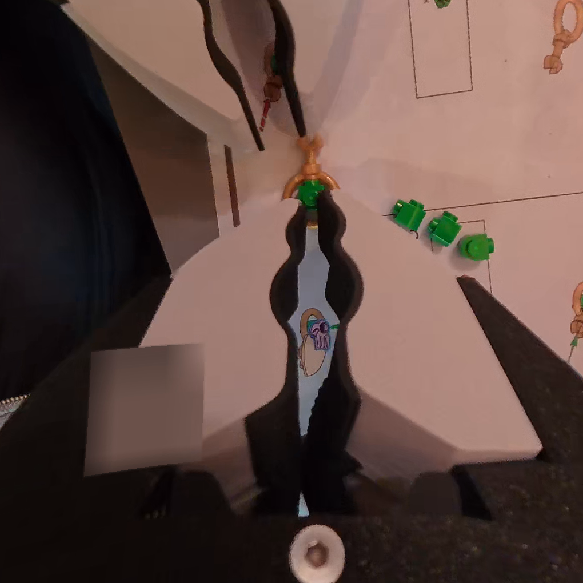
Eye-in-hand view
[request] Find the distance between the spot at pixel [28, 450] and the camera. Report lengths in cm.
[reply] ~6.9 cm
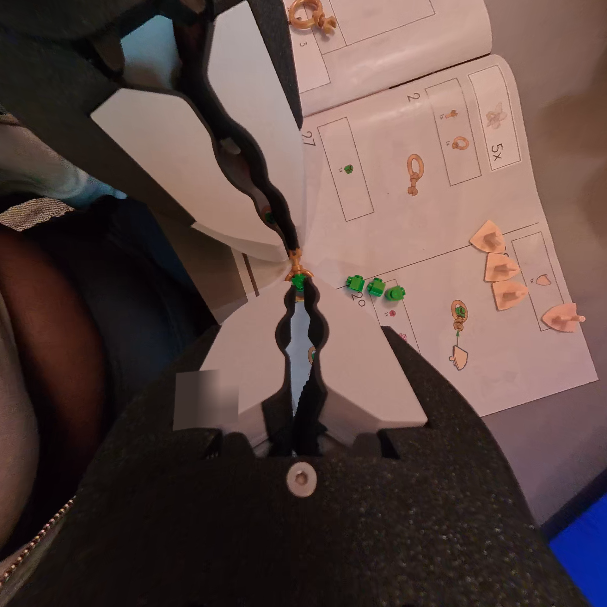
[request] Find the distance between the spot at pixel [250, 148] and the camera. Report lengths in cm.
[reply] ~10.5 cm
